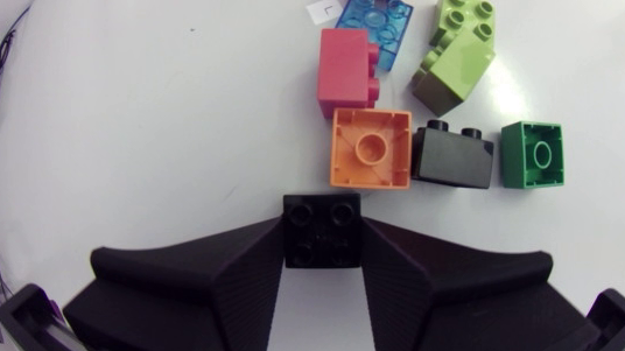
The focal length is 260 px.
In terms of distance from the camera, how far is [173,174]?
0.14 metres

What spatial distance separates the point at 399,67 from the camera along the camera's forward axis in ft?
0.40

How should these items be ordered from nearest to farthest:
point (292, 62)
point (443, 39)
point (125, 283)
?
point (125, 283) → point (443, 39) → point (292, 62)

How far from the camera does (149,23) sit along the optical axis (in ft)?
0.46

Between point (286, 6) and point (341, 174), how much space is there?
0.10 m

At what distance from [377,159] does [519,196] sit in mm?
89

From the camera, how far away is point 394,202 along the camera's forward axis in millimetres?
121

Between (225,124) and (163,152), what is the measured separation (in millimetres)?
44

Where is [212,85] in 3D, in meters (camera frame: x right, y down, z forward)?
(-0.056, -0.049, 0.133)

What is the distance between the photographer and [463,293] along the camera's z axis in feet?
0.12

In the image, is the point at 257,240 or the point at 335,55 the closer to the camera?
the point at 257,240

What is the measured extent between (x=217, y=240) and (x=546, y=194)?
0.547ft

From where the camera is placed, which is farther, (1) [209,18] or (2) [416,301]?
(1) [209,18]

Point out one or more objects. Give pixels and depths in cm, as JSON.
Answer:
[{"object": "orange brick", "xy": [370, 147], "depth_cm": 10.4}, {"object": "dark brick", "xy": [455, 156], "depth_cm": 8.8}, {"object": "black brick", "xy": [322, 230], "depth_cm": 10.4}, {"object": "blue brick", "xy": [376, 15], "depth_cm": 10.4}, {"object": "lime brick", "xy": [461, 33], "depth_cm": 8.7}, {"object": "green brick", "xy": [531, 152], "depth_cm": 9.4}]

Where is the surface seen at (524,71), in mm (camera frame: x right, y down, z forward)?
(126, -59, 111)

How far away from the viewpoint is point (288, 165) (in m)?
0.13

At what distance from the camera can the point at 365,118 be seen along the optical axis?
0.10m

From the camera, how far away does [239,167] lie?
0.13m
